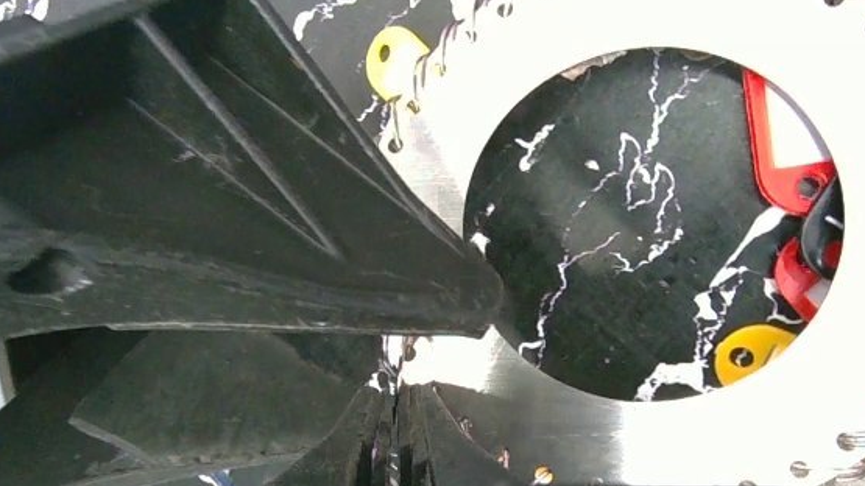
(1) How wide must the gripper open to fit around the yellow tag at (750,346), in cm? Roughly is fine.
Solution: 1 cm
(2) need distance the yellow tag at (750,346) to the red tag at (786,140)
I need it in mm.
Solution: 53 mm
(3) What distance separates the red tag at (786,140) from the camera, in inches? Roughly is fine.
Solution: 6 in
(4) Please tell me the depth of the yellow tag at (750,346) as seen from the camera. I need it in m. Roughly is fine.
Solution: 0.16 m
